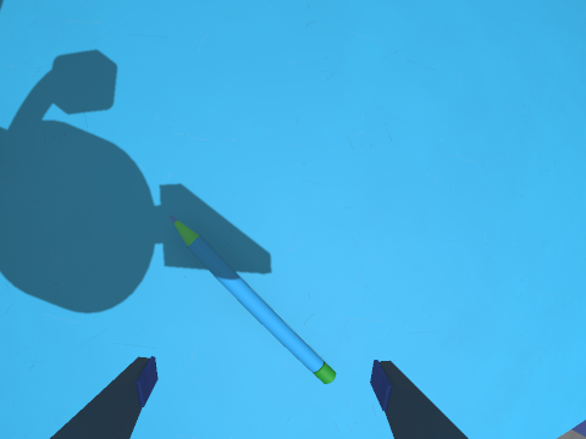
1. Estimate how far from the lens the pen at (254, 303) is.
175 mm
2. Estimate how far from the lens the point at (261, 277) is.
185 mm
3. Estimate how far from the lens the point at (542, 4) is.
255 mm
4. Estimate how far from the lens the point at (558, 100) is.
250 mm
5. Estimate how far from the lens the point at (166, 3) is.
172 mm
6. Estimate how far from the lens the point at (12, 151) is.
151 mm
